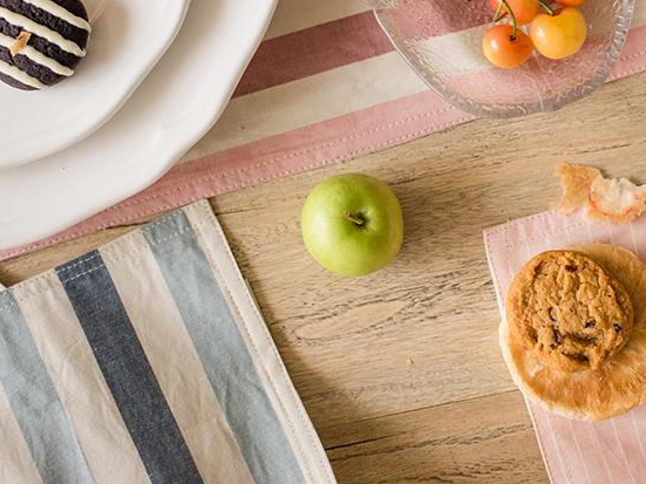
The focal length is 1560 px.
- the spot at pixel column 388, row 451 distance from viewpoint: 919 mm.
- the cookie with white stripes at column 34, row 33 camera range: 836 mm.
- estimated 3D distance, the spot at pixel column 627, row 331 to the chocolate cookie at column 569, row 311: 35 mm.
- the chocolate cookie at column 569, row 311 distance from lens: 872 mm.
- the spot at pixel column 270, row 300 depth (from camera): 915 mm.
